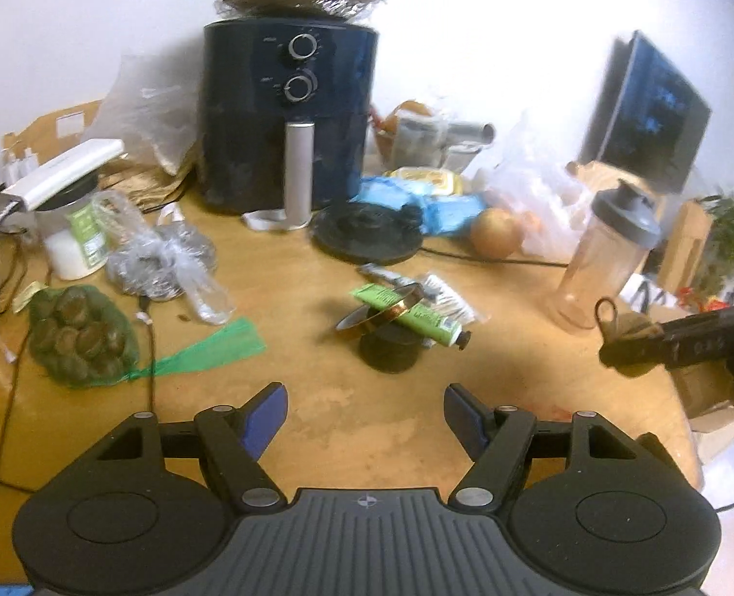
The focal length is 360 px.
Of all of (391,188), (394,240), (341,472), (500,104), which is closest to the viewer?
(341,472)

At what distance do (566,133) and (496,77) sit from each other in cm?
38.4

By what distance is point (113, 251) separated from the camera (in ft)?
1.11

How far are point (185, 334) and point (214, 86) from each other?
1.014 ft

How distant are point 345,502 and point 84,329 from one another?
1.031ft

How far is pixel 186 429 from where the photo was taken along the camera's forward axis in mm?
86

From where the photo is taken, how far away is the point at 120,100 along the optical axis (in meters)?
0.48

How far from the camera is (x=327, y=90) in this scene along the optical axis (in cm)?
40.5

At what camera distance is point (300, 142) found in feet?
1.28

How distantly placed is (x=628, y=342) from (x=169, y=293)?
421mm

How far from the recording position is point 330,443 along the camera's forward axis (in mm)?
265

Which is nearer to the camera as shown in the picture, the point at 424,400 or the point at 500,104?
the point at 424,400

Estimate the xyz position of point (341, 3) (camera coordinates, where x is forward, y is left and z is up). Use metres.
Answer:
(0.328, 0.030, 0.357)

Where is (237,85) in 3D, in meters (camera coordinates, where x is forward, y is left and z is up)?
(0.368, 0.159, 0.263)

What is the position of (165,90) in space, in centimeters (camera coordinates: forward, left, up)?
(51.4, 37.4, 39.1)

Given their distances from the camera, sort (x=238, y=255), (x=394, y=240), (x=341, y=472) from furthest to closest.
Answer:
(x=394, y=240), (x=238, y=255), (x=341, y=472)

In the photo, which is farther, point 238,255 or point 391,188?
point 391,188

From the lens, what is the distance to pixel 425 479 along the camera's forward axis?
252mm

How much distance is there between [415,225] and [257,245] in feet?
0.72

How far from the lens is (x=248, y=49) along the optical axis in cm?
33.9

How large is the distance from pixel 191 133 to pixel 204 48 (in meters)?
0.18

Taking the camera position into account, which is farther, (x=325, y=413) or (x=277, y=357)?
(x=277, y=357)

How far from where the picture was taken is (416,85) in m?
0.79
